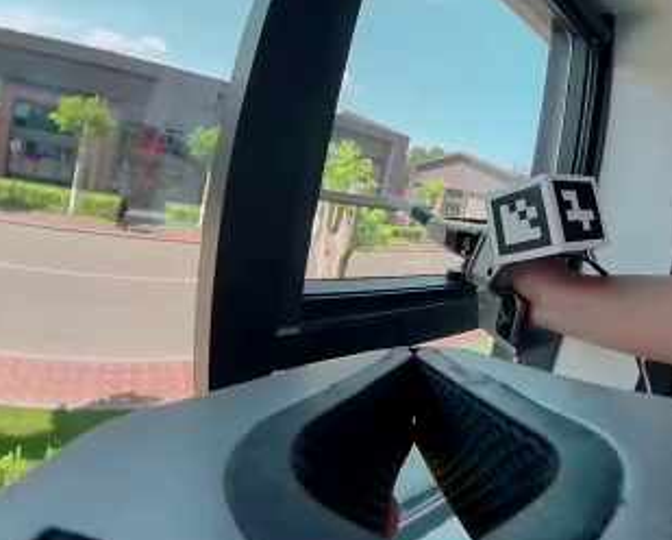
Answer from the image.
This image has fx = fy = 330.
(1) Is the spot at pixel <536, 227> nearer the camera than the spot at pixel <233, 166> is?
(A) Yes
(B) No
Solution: A
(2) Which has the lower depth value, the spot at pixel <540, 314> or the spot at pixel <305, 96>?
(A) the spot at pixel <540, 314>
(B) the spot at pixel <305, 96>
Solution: A
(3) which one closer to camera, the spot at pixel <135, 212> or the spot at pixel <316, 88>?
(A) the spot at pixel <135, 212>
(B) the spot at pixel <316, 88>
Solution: B
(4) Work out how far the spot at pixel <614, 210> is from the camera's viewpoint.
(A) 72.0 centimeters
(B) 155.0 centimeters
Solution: A
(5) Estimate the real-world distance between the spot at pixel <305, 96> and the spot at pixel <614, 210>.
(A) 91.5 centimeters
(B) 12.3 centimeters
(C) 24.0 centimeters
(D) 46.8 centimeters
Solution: A
